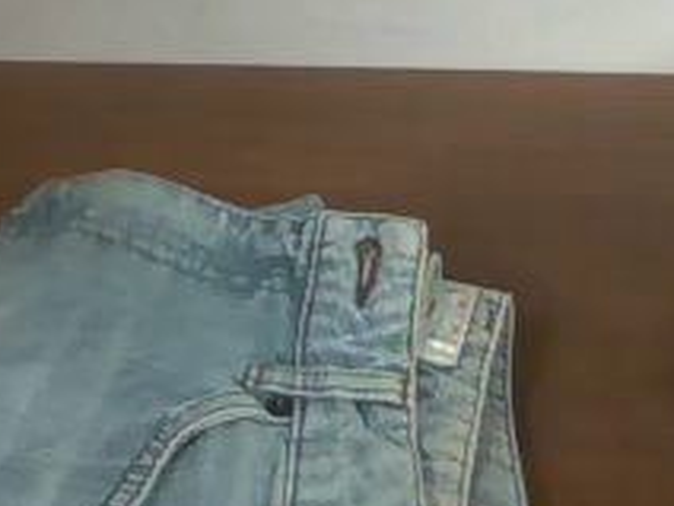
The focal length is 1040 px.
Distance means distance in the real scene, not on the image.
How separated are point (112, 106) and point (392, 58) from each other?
16.9 cm

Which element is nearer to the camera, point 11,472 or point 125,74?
point 11,472

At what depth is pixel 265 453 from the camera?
306 millimetres

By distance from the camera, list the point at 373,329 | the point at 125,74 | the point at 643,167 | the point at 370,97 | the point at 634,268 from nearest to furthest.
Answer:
the point at 373,329 < the point at 634,268 < the point at 643,167 < the point at 370,97 < the point at 125,74

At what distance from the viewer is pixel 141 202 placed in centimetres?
38.3

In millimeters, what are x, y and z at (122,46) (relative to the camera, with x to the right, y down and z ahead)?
(-133, -129, 650)

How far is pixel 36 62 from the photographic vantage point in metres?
0.661

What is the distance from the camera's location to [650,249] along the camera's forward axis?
45.1 cm

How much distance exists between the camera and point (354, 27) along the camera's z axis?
0.623 m

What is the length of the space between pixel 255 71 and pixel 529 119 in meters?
0.174

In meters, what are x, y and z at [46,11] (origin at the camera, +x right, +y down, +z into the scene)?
(-0.178, -0.149, 0.644)

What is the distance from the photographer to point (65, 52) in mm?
658

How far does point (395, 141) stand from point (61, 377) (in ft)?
0.876

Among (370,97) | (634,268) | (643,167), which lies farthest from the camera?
(370,97)

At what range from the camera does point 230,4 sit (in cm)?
62.6

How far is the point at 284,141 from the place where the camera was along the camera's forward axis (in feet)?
1.814

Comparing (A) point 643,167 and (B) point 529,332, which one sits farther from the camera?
(A) point 643,167

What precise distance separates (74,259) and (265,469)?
0.115m

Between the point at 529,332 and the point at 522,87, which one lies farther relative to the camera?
the point at 522,87

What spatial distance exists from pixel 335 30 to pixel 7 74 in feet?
0.663

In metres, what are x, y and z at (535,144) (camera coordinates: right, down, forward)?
(0.105, -0.057, 0.538)

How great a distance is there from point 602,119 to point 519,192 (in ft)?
0.321

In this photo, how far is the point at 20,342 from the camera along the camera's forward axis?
33.8 centimetres
